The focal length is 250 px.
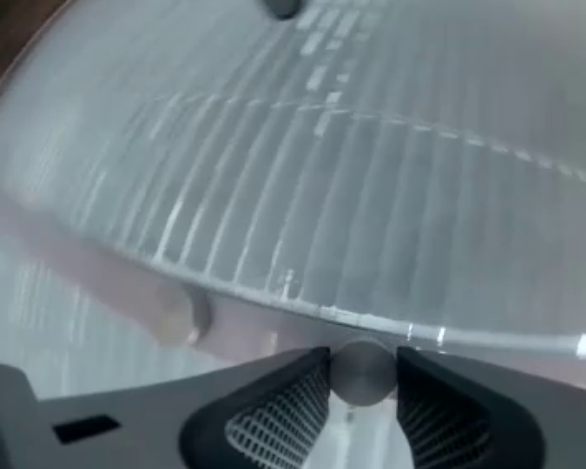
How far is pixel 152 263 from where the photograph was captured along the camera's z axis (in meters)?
0.191

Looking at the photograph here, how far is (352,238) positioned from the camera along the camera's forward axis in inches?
6.27

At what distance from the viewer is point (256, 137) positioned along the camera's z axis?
20.2cm

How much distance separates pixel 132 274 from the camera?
0.160 metres

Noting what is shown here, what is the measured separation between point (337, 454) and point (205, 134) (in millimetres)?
265

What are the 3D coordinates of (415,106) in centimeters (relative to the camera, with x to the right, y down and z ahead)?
(9.6, -10.8, 17.5)

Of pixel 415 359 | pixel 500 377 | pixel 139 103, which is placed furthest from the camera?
pixel 139 103

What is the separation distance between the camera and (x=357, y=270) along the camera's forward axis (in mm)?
153

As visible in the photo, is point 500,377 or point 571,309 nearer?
point 500,377

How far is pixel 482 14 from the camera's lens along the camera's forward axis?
7.34 inches

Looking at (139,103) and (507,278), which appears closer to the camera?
(507,278)

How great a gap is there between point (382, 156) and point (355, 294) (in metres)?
0.102

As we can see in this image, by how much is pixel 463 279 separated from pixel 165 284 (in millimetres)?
183

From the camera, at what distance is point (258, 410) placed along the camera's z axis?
0.209 ft

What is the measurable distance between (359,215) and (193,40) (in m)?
0.307

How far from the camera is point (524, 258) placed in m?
0.124

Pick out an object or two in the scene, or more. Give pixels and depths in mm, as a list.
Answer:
- small round knob [362,367]: 111 mm

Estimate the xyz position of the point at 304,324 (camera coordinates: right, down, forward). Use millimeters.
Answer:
(5, 46, 125)
